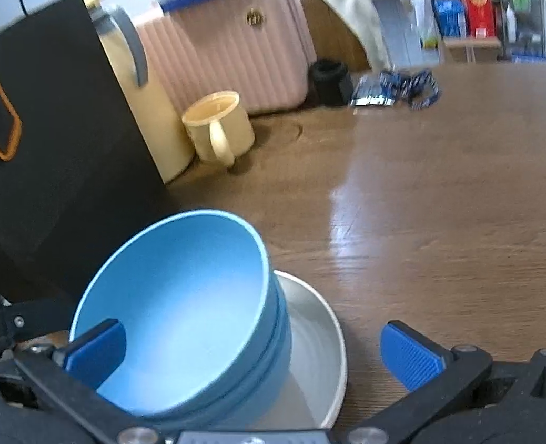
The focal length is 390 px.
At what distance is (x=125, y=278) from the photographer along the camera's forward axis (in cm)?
29.1

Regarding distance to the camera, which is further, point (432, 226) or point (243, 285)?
point (432, 226)

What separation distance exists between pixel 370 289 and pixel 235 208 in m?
0.222

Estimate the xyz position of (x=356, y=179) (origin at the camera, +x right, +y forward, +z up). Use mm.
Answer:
(105, 481, 53)

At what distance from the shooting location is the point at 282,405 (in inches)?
11.14

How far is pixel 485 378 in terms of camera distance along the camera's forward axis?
3.03 inches

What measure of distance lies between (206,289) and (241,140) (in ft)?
1.132

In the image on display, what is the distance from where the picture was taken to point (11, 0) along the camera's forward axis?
101.60 inches

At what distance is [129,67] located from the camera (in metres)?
0.490

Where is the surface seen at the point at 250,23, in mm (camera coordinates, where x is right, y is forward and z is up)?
(-32, 548, 305)

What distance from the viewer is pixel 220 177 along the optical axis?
22.73 inches

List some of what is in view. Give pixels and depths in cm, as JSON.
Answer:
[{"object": "white plate", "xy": [317, 357], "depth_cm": 30.1}, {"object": "desk", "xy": [491, 220], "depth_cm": 37.1}]

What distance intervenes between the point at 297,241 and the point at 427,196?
159 millimetres

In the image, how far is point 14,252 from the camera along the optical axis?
32.9cm

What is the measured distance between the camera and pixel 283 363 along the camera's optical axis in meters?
0.247

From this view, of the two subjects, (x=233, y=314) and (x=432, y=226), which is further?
(x=432, y=226)

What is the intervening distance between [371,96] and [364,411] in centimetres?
49.7

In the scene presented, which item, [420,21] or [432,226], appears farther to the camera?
[420,21]
